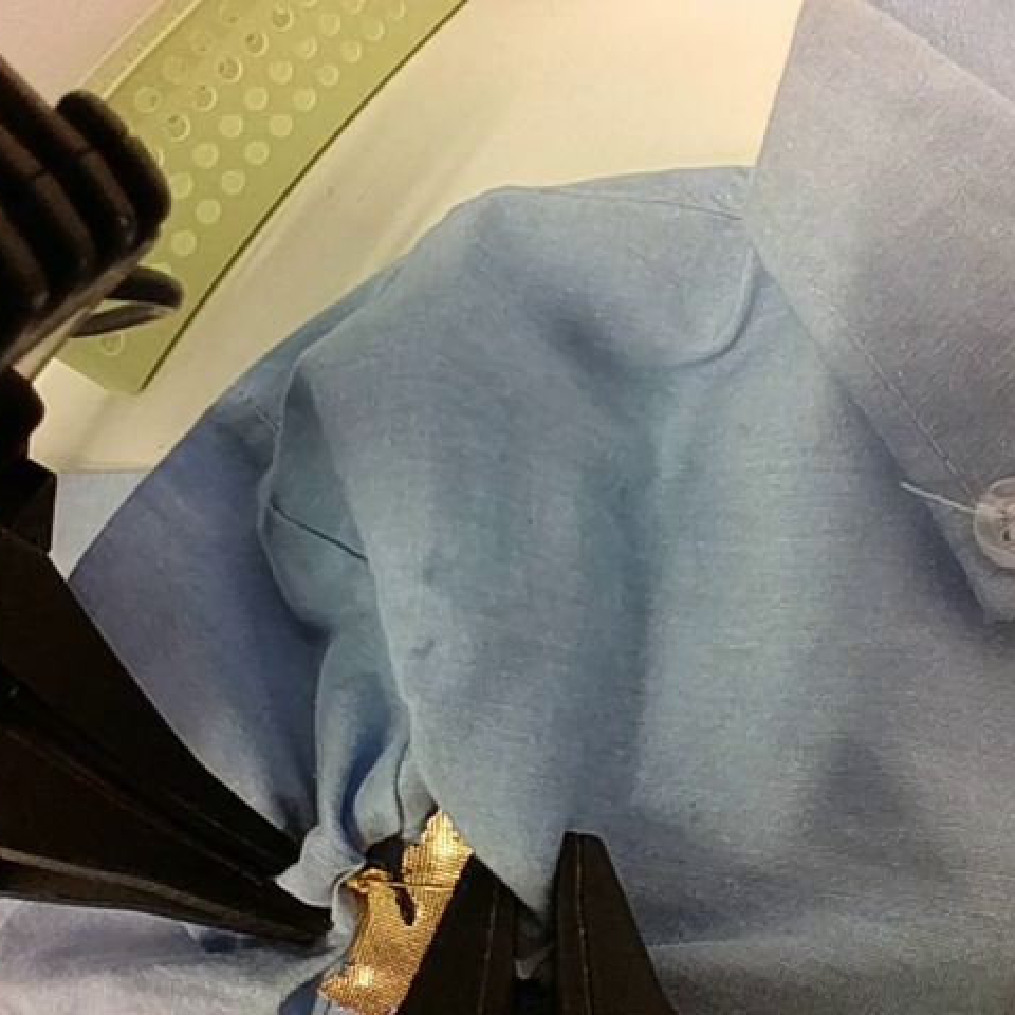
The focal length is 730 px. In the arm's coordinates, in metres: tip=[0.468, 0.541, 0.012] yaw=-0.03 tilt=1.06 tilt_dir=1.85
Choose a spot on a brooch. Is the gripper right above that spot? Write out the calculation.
Brooch: pixel (383, 933)
Spot straight below the gripper: (532, 879)
Gap right in the image ≈ -0.025 m
Gap up in the image ≈ -0.009 m
Image right, in the arm's axes = (cos(yaw), sin(yaw)) = (cos(-0.03), sin(-0.03)) = (1.000, -0.030)
Image up, in the arm's axes = (-sin(yaw), cos(yaw)) = (0.030, 1.000)
Move = gap right × image right + gap up × image up = -0.025 × (1.000, -0.030) + (-0.009) × (0.030, 1.000) = (-0.025, -0.008) m
Target = tip + move = (0.468, 0.541) + (-0.025, -0.008) = (0.443, 0.533) m
Length of the move = √((-0.025)² + (-0.008)²) = 0.026 m
Lined up (within 0.02 m)? 0.026 ≥ 0.02, so no
